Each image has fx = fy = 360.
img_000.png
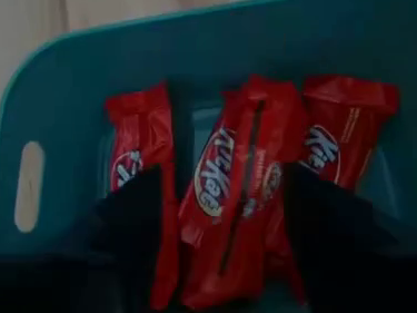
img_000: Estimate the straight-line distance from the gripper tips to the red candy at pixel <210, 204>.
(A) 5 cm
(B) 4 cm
(B) 4 cm
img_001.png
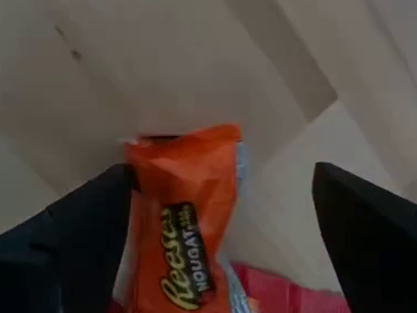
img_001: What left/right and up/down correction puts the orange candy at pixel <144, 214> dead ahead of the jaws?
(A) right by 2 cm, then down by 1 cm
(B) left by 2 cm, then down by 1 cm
(B) left by 2 cm, then down by 1 cm
